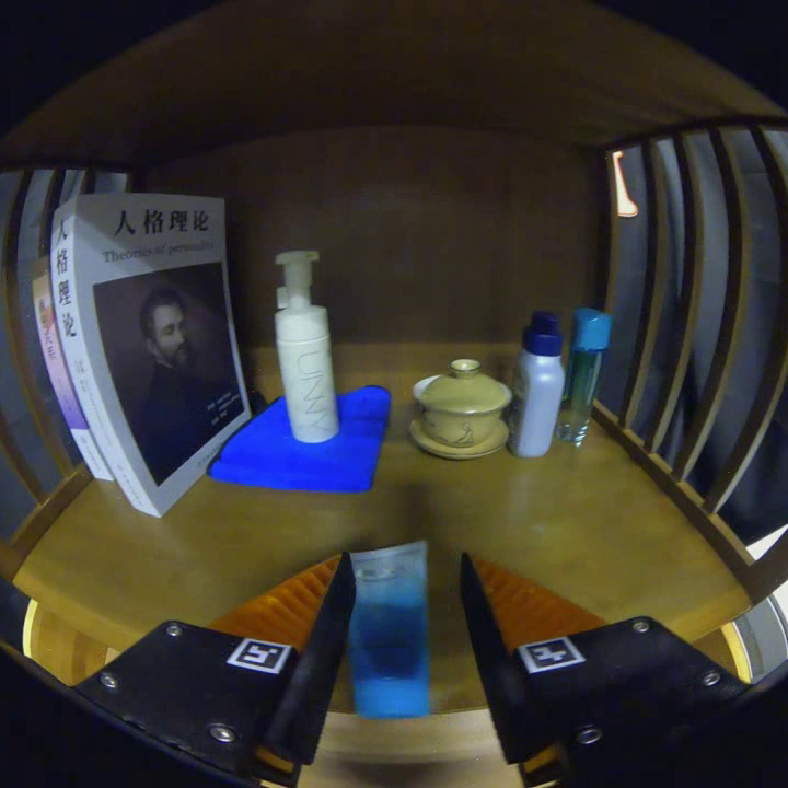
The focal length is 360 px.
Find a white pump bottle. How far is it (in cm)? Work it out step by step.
Location: (305, 356)
Endpoints: (277, 349), (330, 344)
Size in the image = √((330 − 277)² + (349 − 344)²) = 53 px
True size ≈ 4.2 cm
Distance from the camera = focal length × true size ÷ size in the image = 360 × 4.2 ÷ 53 = 28.5 cm
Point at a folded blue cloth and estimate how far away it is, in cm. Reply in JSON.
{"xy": [308, 454], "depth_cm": 27.3}
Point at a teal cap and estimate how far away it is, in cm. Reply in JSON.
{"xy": [591, 331], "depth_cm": 26.9}
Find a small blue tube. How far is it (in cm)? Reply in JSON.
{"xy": [390, 635], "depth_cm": 14.7}
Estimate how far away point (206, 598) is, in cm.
15.7
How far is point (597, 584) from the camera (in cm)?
16.6
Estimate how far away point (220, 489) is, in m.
0.254
